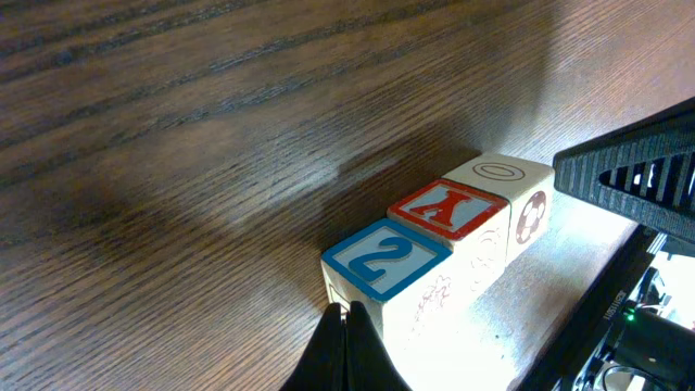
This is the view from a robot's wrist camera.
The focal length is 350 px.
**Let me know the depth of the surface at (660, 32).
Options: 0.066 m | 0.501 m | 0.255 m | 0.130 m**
0.255 m

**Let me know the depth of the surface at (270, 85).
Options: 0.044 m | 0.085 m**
0.085 m

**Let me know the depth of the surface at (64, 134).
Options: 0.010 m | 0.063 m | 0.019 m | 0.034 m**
0.063 m

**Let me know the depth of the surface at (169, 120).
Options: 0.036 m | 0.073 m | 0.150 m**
0.073 m

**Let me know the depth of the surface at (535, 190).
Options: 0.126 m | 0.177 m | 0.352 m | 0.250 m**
0.126 m

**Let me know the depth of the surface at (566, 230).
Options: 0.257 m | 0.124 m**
0.257 m

